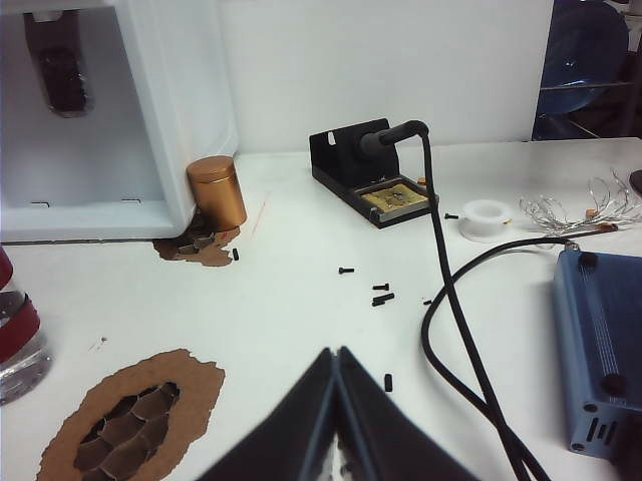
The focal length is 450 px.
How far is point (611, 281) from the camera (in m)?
0.321
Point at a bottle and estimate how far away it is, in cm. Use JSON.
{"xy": [25, 355], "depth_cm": 29.7}
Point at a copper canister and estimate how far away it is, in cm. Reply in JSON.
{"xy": [213, 174], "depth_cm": 45.3}
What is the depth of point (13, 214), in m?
0.501
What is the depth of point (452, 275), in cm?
40.2
